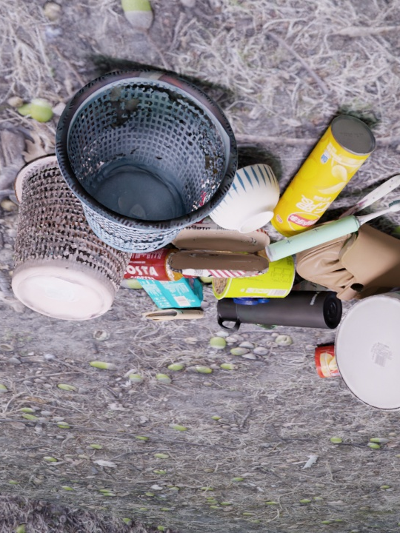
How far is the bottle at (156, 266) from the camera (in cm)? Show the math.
Edge pixels: (123, 276), (189, 276)
Physical size parallel to the image plane ≈ 11.5 cm
Size in pixels = 189 - 123 = 66 px
Focal length ≈ 680 px
Depth = focal length * physical size / size in pixels = 680 * 11.5 / 66 = 118.5 cm
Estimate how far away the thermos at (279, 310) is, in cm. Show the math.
Edge pixels: (216, 311), (342, 309)
Physical size parallel to the image plane ≈ 23.0 cm
Size in pixels = sqrt((342 - 216)^2 + (311 - 309)^2) = 126 px
Depth = focal length * physical size / size in pixels = 680 * 23.0 / 126 = 124.1 cm
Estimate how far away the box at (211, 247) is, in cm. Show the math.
Edge pixels: (167, 259), (269, 262)
Physical size parallel to the image plane ≈ 16.2 cm
Size in pixels = sqrt((269 - 167)^2 + (262 - 259)^2) = 102 px
Depth = focal length * physical size / size in pixels = 680 * 16.2 / 102 = 108.0 cm
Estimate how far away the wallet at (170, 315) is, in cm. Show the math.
Edge pixels: (142, 315), (203, 313)
Physical size parallel to the image plane ≈ 12.2 cm
Size in pixels = sqrt((203 - 142)^2 + (315 - 313)^2) = 61 px
Depth = focal length * physical size / size in pixels = 680 * 12.2 / 61 = 136.0 cm
